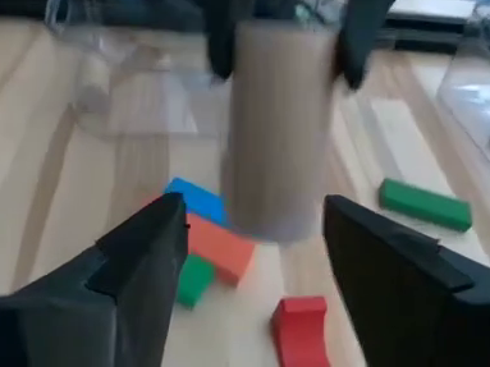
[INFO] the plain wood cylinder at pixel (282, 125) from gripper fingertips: 0.9 in
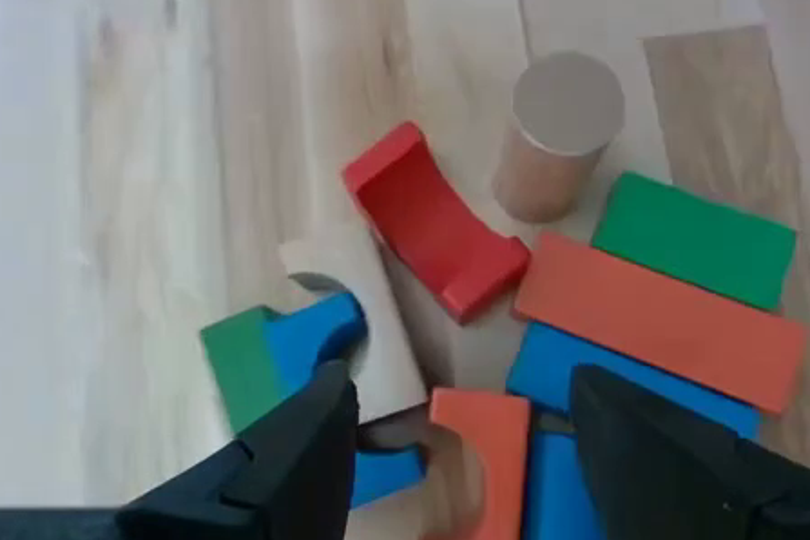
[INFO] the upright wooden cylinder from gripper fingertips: 3.3 in
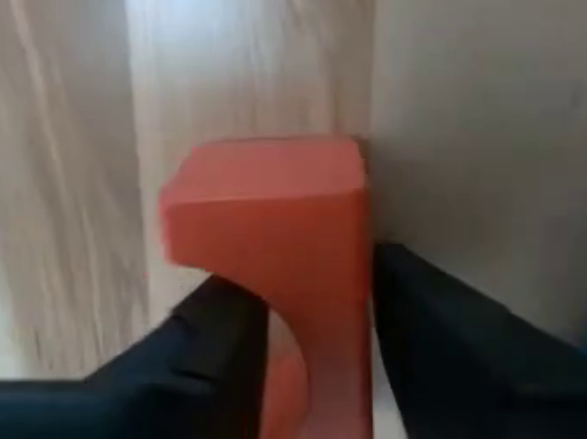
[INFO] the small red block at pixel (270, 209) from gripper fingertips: 1.6 in
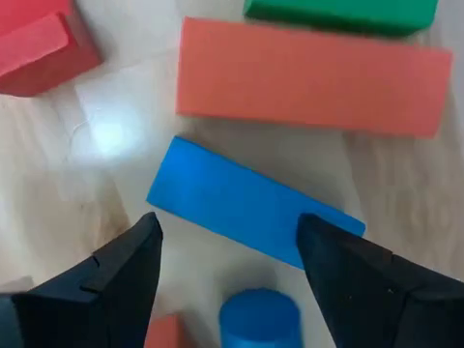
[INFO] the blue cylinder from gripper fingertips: 1.2 in
